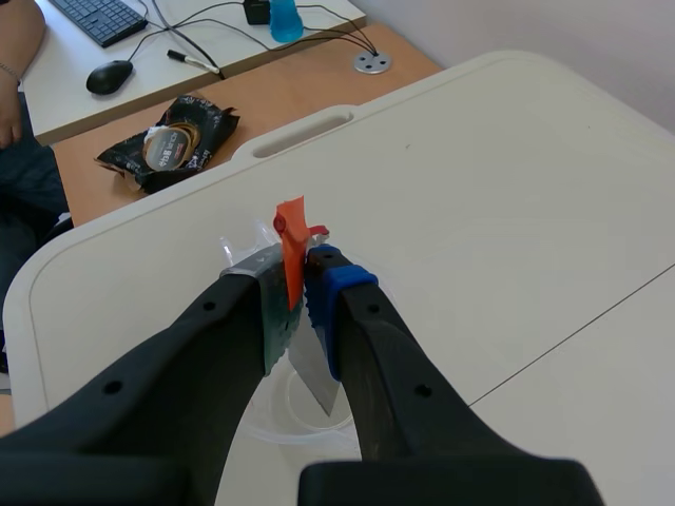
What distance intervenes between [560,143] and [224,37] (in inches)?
29.84

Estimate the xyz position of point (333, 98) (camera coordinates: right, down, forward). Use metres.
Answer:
(-0.018, -0.279, 0.756)

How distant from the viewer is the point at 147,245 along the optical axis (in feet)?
1.05

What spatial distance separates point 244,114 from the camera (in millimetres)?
742

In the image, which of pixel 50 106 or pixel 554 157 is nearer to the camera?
pixel 554 157

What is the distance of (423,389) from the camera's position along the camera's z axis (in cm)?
6.8

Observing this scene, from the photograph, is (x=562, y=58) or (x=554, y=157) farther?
(x=562, y=58)

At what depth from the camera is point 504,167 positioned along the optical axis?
1.148 feet

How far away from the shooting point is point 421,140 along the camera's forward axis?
1.218 ft

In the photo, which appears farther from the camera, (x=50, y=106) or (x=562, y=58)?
(x=50, y=106)

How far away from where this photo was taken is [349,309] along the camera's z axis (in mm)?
91

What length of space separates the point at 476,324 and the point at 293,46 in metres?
0.77

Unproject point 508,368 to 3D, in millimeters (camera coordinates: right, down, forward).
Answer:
(104, 74, 258)

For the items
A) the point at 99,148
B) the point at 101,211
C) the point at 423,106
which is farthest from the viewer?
the point at 99,148

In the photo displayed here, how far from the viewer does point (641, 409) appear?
0.24m

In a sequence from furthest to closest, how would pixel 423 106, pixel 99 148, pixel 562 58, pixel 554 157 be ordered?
1. pixel 99 148
2. pixel 562 58
3. pixel 423 106
4. pixel 554 157

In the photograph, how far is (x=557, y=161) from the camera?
1.148 ft

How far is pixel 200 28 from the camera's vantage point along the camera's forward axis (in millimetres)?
885

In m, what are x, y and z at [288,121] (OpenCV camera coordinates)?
(-0.097, -0.226, 0.725)

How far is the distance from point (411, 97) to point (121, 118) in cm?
61.0

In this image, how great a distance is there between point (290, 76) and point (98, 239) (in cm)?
58.5

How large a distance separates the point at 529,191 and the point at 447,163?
7.1cm
